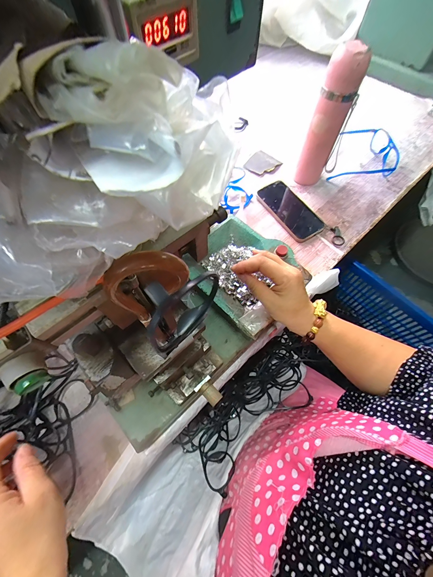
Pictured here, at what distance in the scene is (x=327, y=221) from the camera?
537mm

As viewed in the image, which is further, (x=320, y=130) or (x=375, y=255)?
(x=375, y=255)

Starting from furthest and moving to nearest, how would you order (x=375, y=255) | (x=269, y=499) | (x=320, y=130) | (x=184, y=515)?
(x=375, y=255), (x=320, y=130), (x=184, y=515), (x=269, y=499)

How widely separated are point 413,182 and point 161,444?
77.2 cm

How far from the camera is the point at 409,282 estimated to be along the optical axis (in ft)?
4.358

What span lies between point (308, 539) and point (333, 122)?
59.1 cm

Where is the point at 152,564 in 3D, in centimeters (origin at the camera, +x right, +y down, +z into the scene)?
(-9.6, 41.2, 36.5)

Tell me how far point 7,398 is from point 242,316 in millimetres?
388

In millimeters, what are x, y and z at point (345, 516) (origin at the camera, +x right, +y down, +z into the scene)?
(108, 192, 206)

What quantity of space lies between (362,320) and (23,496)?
1.131 metres

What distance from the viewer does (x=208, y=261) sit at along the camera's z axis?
42.5cm

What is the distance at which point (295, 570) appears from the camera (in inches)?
7.57

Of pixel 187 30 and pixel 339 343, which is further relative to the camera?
pixel 339 343

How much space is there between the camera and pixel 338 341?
0.334m

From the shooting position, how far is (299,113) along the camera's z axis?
506 mm

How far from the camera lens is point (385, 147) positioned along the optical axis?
0.600 meters

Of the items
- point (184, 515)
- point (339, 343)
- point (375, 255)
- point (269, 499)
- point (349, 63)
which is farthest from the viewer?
point (375, 255)

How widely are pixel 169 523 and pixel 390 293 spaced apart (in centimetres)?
89.3

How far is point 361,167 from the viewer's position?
0.621m

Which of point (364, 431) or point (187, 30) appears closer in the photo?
point (187, 30)

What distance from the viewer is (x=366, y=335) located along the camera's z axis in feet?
1.134

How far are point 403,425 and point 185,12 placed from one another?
38.4cm

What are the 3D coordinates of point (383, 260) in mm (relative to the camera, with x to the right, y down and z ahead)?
(978, -166, 1441)
